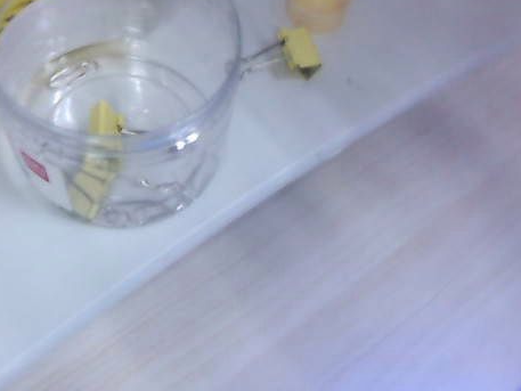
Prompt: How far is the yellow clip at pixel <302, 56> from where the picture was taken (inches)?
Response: 10.4 inches

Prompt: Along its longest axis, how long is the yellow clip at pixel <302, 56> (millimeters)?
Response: 27 millimeters

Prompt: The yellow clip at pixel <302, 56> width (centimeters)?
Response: 1.7 centimeters

